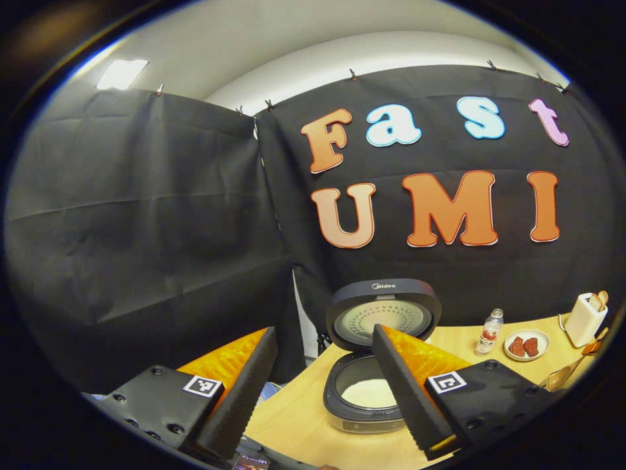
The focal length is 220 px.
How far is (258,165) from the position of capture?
119.0cm

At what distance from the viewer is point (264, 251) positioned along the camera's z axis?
1.090 metres

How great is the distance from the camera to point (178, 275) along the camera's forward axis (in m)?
0.659

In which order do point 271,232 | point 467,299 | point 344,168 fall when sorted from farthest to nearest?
point 271,232 > point 344,168 > point 467,299

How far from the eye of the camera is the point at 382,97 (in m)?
0.757

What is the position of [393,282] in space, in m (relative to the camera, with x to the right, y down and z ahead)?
(0.142, 0.095, 0.346)

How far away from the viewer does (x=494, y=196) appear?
1.880 feet

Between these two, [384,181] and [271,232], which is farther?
[271,232]

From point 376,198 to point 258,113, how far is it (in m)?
1.028

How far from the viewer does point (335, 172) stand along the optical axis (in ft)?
3.222

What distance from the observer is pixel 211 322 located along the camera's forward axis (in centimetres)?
73.5

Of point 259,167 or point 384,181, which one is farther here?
point 259,167

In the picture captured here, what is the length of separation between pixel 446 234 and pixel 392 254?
10.49 inches

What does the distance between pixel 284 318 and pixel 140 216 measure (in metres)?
0.986

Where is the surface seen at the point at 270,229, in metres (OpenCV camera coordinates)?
(-0.234, -0.036, 1.161)

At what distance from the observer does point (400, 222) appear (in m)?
0.845

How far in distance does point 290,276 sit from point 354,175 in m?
0.751
